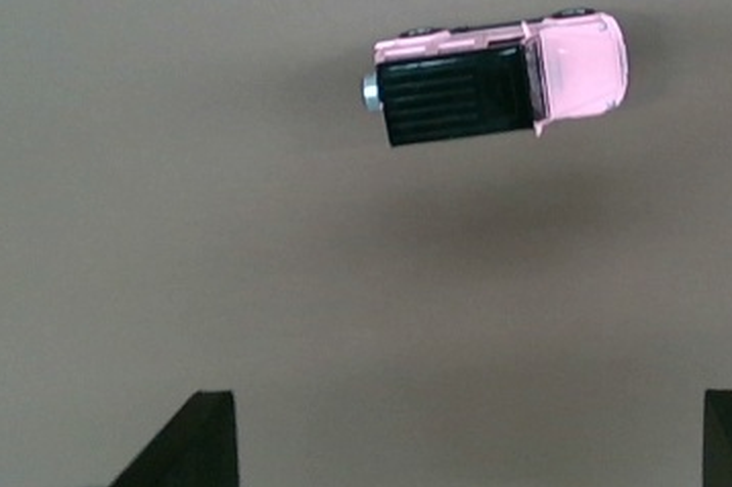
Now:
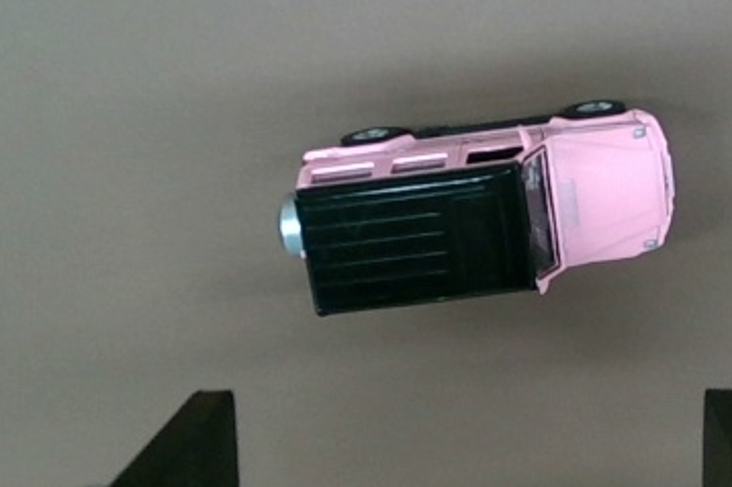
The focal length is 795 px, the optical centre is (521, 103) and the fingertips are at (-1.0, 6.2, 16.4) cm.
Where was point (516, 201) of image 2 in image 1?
[521, 71]
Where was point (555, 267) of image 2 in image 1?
[546, 117]
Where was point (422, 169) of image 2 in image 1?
[458, 50]
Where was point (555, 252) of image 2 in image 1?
[546, 107]
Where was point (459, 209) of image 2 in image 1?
[484, 76]
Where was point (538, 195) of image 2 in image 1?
[535, 68]
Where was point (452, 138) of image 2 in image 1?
[476, 32]
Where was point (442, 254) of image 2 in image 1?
[473, 105]
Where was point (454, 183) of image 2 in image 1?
[480, 58]
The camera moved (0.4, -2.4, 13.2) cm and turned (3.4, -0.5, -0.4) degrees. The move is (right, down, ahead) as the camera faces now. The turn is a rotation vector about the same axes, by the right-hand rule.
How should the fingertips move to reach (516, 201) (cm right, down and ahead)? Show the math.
Same point in image 1: (521, 71)
Lens distortion: small
Without the rotation = (521, 71) rotated by (-3.4, 0.5, 0.4) degrees = (528, 118)
Disparity in y = 118 - 201 = -83 px
Pixels from centre = 118 - 103 = 15 px
Depth = (focal length · move down - pixels from centre · move ahead) / disparity = (795 · (-2.4) - 15 · 13.2) / (-83) = (-1908 - 198) / (-83) = -2106 / (-83) = 25.4 cm
Right of the camera = (x - centre x) · depth / focal length = (516 - 521) · 25.4 / 795 = -0.2 cm
Down from the camera = (y - centre y) · depth / focal length = (201 - 103) · 25.4 / 795 = 3.1 cm
Offset = (right, down, depth) - fingertips = (-0.2, 3.1, 25.4) - (-1.0, 6.2, 16.4) = (0.8, -3.1, 9.0) cm
Between the fingers? no
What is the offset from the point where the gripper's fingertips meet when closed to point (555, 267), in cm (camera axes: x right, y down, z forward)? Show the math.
Same point in image 1: (546, 117)
Lens distortion: small
Without the rotation = (546, 117) rotated by (-3.4, 0.5, 0.4) degrees = (553, 165)
Disparity in y = 165 - 267 = -102 px
Pixels from centre = 165 - 103 = 62 px
Depth = (focal length · move down - pixels from centre · move ahead) / disparity = (795 · (-2.4) - 62 · 13.2) / (-102) = (-1908 - 818.4) / (-102) = -2726.4 / (-102) = 26.7 cm
Right of the camera = (x - centre x) · depth / focal length = (555 - 521) · 26.7 / 795 = 1.1 cm
Down from the camera = (y - centre y) · depth / focal length = (267 - 103) · 26.7 / 795 = 5.5 cm
Offset = (right, down, depth) - fingertips = (1.1, 5.5, 26.7) - (-1.0, 6.2, 16.4) = (2.1, -0.7, 10.3) cm
Between the fingers? no
